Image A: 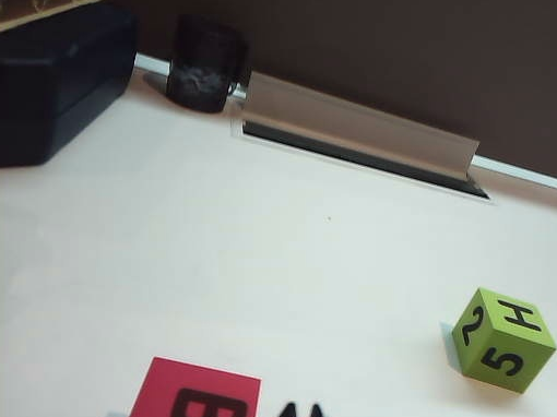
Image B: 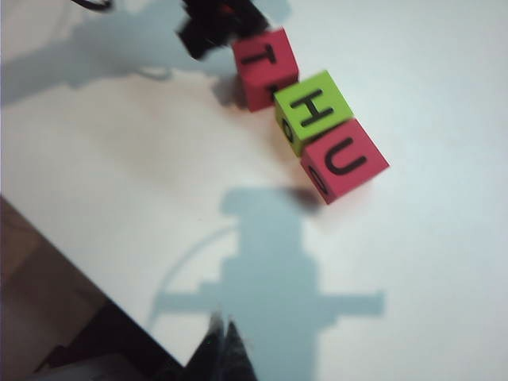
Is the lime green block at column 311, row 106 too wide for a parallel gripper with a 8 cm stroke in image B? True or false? False
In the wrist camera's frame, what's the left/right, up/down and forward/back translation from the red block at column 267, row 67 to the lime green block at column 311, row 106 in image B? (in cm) Right: 3.9 cm; down: 3.9 cm; back: 1.3 cm
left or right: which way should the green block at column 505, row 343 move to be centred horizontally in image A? Left
